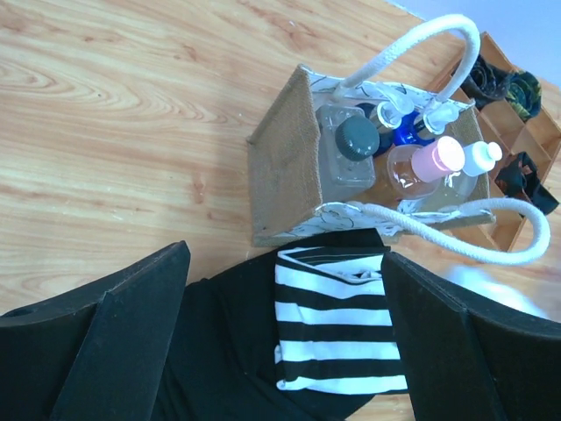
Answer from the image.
Let me know whether the striped cloth at (337, 346) is farther from the camera than 20 cm.
[a] No [b] Yes
Answer: [b]
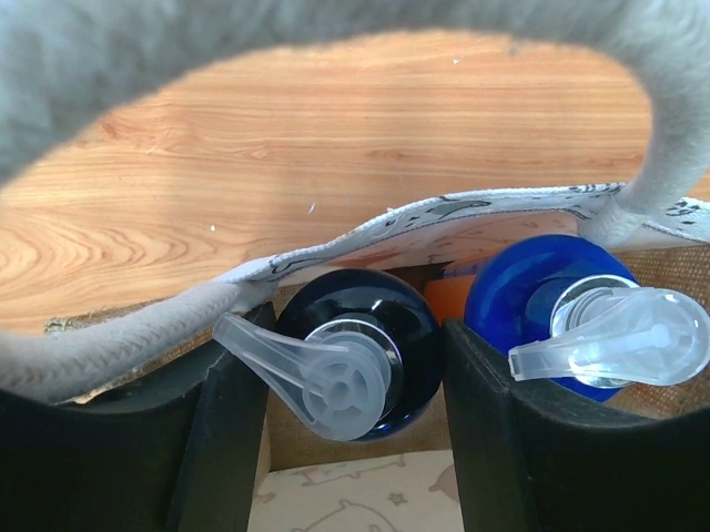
Let me know whether the dark-blue pump-topped bottle at (394, 323) is farther from the camera than 6 cm.
[a] Yes [b] No
Answer: [a]
